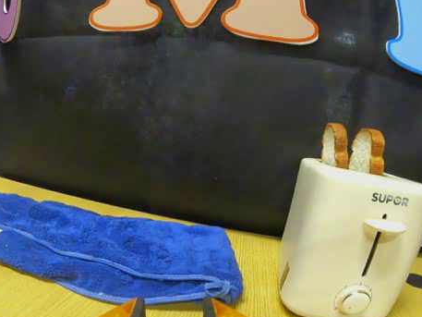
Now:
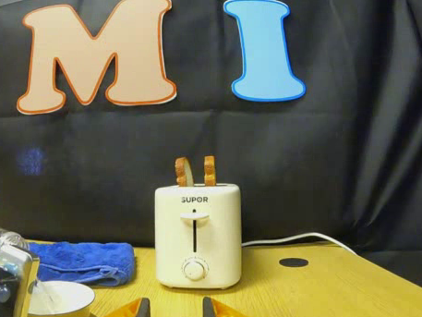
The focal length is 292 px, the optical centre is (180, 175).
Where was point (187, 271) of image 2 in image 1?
[347, 303]
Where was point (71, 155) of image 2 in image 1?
[157, 92]
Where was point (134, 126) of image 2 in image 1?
[254, 66]
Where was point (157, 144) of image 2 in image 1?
[285, 96]
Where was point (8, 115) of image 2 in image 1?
[74, 33]
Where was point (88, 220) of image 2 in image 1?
[164, 186]
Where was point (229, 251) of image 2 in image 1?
[400, 277]
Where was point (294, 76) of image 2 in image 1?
out of view
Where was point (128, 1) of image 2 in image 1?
out of view
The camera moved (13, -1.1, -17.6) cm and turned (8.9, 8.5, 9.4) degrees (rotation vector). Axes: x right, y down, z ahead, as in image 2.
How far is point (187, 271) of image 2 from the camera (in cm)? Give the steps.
In image 1: (347, 303)
Lens distortion: too large to triangulate
Estimated depth ≈ 39.2 cm
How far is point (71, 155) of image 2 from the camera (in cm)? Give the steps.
In image 1: (157, 92)
Lens distortion: too large to triangulate
Estimated depth ≈ 64.3 cm
